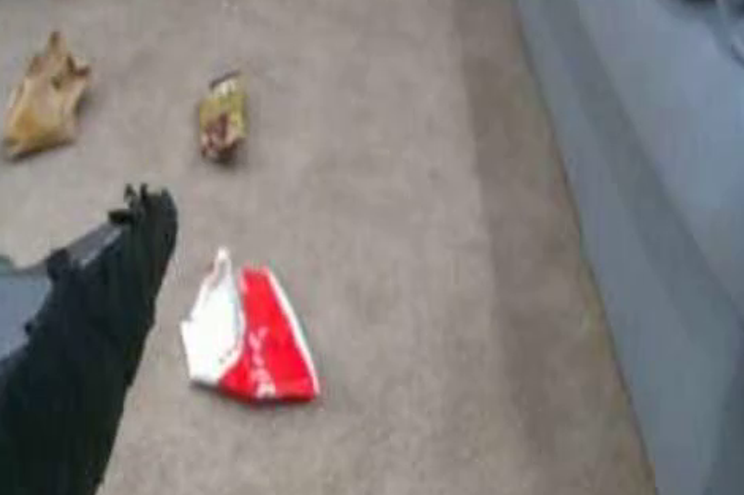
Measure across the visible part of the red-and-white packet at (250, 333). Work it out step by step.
True span ≈ 12.9 cm
Edges: (192, 307), (314, 363)
Span in pixels = √((314 − 192)² + (363 − 307)²) = 134 px
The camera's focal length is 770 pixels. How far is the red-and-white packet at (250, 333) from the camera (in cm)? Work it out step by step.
Distance = focal length × true span ÷ span in pixels = 770 × 12.9 ÷ 134 = 74.1 cm
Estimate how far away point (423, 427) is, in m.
0.68
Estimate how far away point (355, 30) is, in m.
1.37
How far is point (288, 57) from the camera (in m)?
1.26
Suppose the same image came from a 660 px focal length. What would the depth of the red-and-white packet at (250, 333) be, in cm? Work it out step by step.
Distance = focal length × true span ÷ span in pixels = 660 × 12.9 ÷ 134 = 63.5 cm
